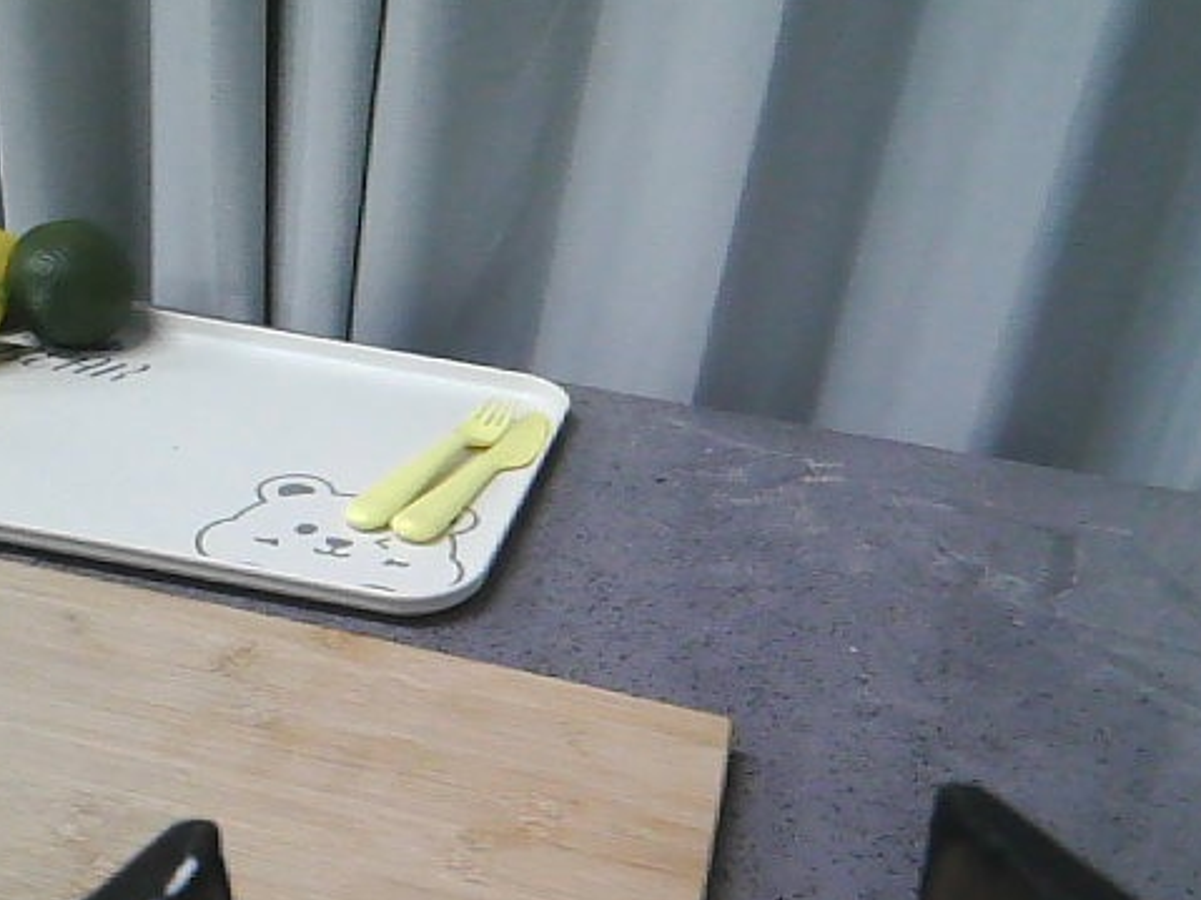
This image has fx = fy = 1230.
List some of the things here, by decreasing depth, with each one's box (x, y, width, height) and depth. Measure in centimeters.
- yellow fork: [346, 399, 168, 132], 55.8 cm
- yellow spoon: [391, 414, 161, 130], 55.6 cm

